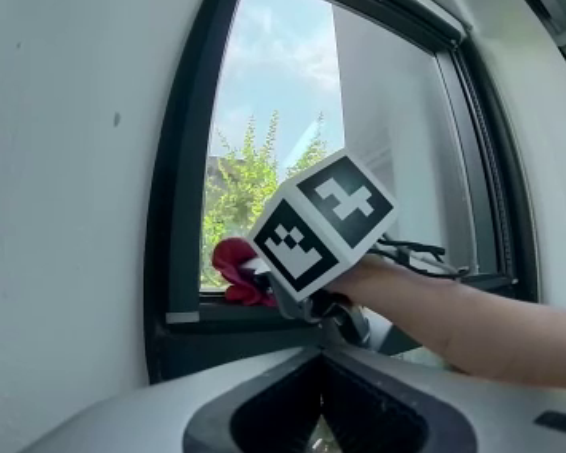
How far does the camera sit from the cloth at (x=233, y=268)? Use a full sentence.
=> The distance from the camera to the cloth at (x=233, y=268) comes out to 0.272 m.
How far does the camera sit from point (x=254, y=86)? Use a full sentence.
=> The distance from the camera to point (x=254, y=86) comes out to 0.412 m.
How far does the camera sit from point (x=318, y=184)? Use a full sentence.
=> The distance from the camera to point (x=318, y=184) comes out to 0.144 m.
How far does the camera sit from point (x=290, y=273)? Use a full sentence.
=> The distance from the camera to point (x=290, y=273) comes out to 0.164 m.
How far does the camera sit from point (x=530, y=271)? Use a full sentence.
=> The distance from the camera to point (x=530, y=271) comes out to 0.395 m.
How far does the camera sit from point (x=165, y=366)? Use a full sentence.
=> The distance from the camera to point (x=165, y=366) comes out to 0.220 m.
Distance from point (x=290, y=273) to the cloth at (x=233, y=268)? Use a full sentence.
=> Measured in 3D, the distance from the cloth at (x=233, y=268) to point (x=290, y=273) is 0.126 m.
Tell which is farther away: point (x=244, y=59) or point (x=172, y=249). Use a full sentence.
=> Of point (x=244, y=59) and point (x=172, y=249), the one sitting further away is point (x=244, y=59).
